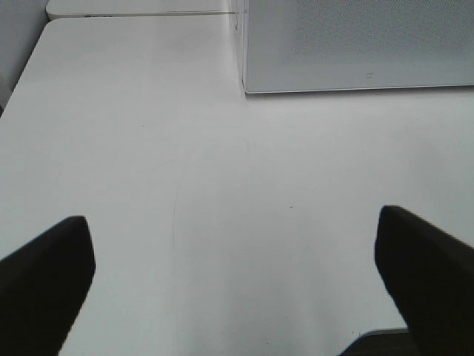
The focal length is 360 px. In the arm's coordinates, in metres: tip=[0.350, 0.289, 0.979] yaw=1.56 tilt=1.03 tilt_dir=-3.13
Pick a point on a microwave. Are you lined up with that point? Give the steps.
Microwave: pixel (297, 44)
Going straight down, the gripper lands: below the picture
Error right in the picture ≈ 0.076 m
Error up in the picture ≈ 0.358 m
Picture right, in the arm's axes = (cos(yaw), sin(yaw)) = (cos(1.56), sin(1.56)) = (0.011, 1.000)
Picture up, in the arm's axes = (-sin(yaw), cos(yaw)) = (-1.000, 0.011)
Move = error right × picture right + error up × picture up = 0.076 × (0.011, 1.000) + 0.358 × (-1.000, 0.011) = (-0.357, 0.080) m
Goal = tip + move = (0.350, 0.289) + (-0.357, 0.080) = (-0.007, 0.369) m
Length of the move = √((-0.357)² + 0.080²) = 0.366 m
Lined up (within 0.02 m)? 0.366 ≥ 0.02, so no
